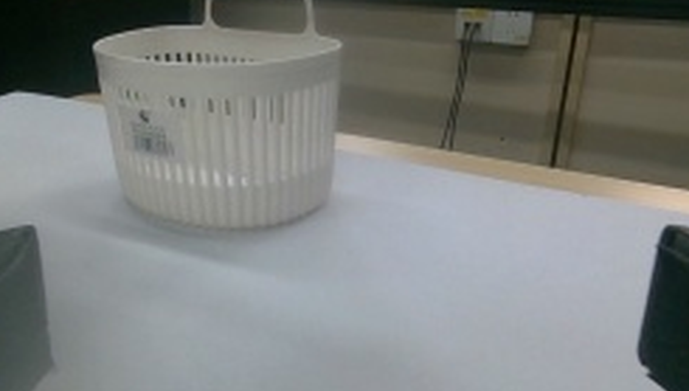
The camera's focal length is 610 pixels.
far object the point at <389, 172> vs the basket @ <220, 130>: the point at <389, 172>
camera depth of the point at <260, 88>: 325 millimeters
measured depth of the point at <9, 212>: 378 millimeters
